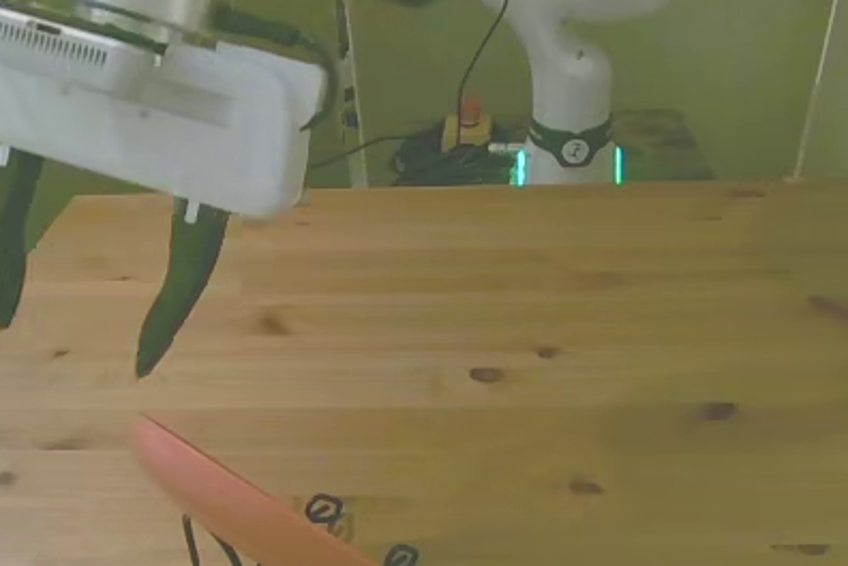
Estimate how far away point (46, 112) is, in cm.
41.3
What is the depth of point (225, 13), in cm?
40.5
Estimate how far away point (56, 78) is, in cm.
41.1
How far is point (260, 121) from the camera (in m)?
0.394
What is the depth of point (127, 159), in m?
0.409
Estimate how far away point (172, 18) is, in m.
0.387
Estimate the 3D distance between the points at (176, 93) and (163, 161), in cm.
3.4
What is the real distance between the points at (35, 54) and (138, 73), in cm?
5.6
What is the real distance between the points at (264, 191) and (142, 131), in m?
0.069
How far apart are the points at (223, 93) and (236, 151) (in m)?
0.029
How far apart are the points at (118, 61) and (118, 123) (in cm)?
3.0
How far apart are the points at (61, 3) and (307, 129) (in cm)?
13.3
